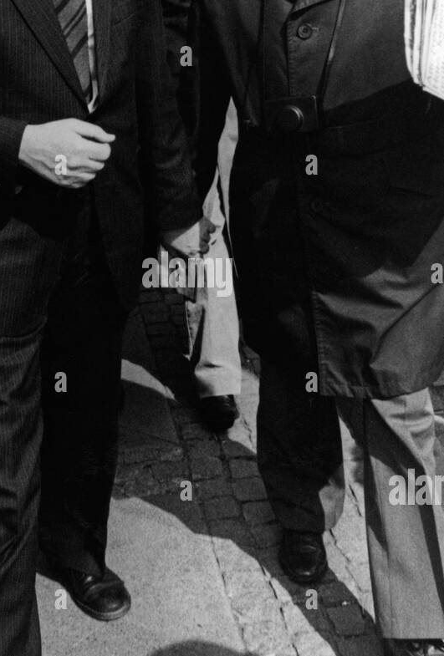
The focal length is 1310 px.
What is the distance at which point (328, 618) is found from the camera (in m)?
3.78

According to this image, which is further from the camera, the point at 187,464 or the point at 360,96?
the point at 187,464

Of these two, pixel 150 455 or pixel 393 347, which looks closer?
pixel 393 347

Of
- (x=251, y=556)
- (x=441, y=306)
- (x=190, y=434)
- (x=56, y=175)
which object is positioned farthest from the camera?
(x=190, y=434)

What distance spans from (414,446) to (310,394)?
21.1 inches

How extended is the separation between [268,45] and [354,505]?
1.71 meters

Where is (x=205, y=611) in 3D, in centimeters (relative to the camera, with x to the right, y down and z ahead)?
(-5, 82, 382)

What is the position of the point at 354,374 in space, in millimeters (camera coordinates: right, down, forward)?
(344, 121, 3402)

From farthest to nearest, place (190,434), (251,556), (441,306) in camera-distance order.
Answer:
1. (190,434)
2. (251,556)
3. (441,306)

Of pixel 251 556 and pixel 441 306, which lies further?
pixel 251 556

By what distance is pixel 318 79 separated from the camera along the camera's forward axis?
3.27m

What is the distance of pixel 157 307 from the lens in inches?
246

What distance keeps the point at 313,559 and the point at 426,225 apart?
45.3 inches

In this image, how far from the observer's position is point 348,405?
359 centimetres

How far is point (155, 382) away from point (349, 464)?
102cm

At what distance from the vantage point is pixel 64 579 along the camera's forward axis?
3.92 meters

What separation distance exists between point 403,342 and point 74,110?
102 cm

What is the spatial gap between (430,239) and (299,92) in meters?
0.50

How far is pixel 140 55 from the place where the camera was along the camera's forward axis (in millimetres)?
3297

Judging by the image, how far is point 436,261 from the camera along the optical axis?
338 centimetres

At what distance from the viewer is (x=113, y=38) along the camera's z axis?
3.11m

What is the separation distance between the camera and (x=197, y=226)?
353cm

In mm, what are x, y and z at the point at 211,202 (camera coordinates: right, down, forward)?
(-38, -478, 4988)
